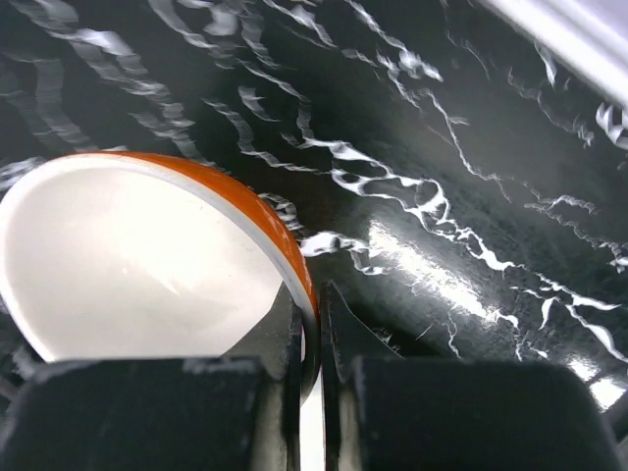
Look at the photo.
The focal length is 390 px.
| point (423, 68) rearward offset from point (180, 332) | 0.061m |
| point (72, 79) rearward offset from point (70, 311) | 0.090m |
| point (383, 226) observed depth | 0.253m |
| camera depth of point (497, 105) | 0.235m |
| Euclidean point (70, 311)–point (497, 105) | 0.254m |
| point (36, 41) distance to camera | 0.247m |
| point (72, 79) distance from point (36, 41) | 0.032m |
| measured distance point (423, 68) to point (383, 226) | 0.100m |
